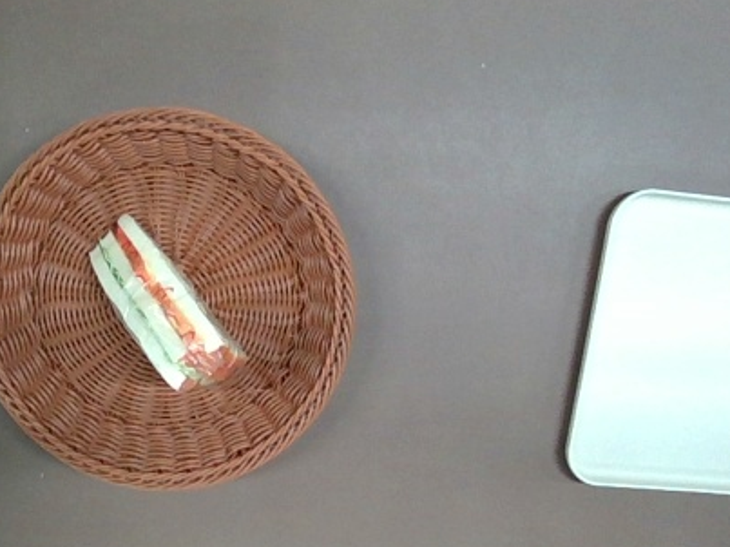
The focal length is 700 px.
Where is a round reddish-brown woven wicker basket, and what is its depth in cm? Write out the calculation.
Pixel: (230, 207)
Endpoints: (162, 109), (162, 488)
Apparent size = 488 - 109 = 379 px
True size ≈ 29.1 cm
Distance = focal length · true size / apparent size = 700 · 29.1 / 379 = 53.7 cm
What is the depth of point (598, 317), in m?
0.61
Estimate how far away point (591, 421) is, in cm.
63.2
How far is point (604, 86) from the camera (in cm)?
58.3
